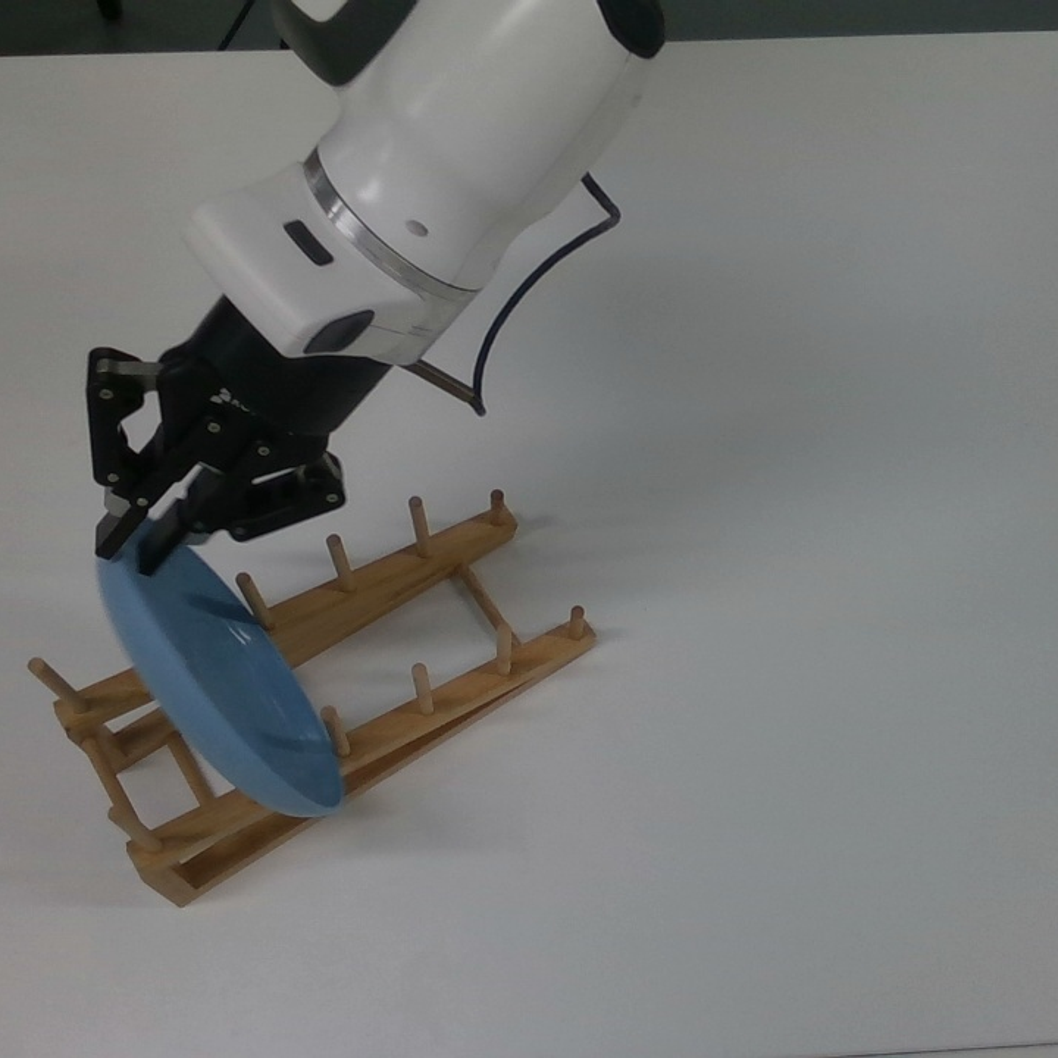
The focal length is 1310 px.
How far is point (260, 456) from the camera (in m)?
0.59
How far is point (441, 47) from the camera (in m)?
0.48
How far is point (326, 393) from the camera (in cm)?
55.4
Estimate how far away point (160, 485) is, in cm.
59.9
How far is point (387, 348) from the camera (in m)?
0.54
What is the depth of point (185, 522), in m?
0.62
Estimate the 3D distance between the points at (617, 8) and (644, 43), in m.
0.02
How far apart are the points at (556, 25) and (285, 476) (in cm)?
26.6
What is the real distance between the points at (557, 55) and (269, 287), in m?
0.13
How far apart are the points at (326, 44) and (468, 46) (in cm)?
7.1
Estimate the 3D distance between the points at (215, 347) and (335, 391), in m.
0.05
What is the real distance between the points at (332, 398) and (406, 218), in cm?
9.4
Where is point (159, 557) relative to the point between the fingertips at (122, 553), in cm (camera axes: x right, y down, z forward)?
2.0, 0.2, -0.7
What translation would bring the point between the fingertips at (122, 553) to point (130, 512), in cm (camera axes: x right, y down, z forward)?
1.3, -2.0, -2.7
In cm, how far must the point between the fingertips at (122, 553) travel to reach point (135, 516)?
3.7
